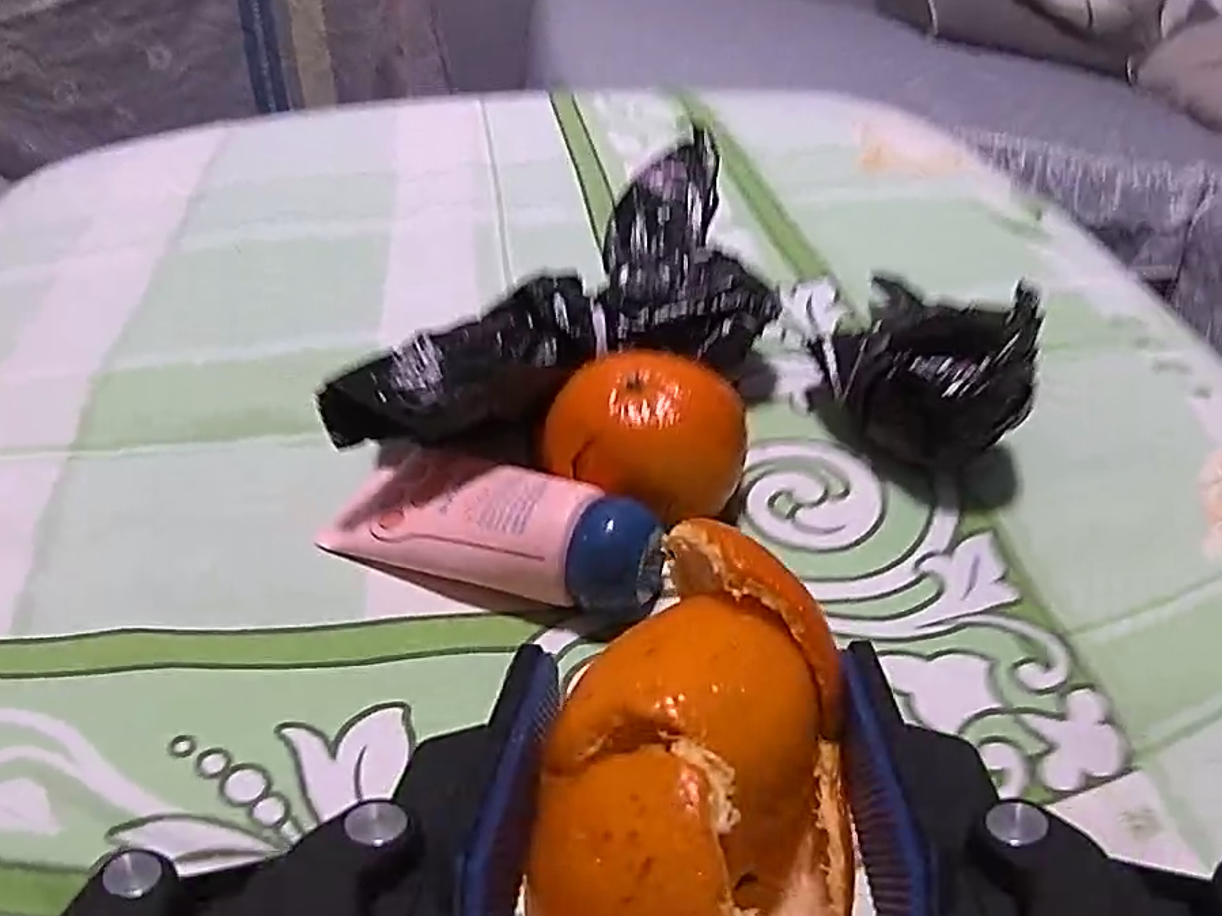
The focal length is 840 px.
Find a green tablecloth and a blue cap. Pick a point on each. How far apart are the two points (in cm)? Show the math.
Green tablecloth: at (19, 548), depth ≈ 20.8 cm
Blue cap: at (612, 556), depth ≈ 21.7 cm
Difference across the image ≈ 20.3 cm
Depth difference = 21.7 - 20.8 = 0.9 cm
Straight-line distance = √(difference across the image² + depth difference²) = √(20.3² + 0.9²) = 20.3 cm
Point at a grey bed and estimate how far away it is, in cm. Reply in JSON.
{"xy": [971, 59], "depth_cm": 145.8}
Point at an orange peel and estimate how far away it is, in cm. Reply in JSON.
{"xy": [699, 847], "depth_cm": 8.0}
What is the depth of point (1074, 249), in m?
0.431
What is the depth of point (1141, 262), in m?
1.128
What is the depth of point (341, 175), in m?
0.426
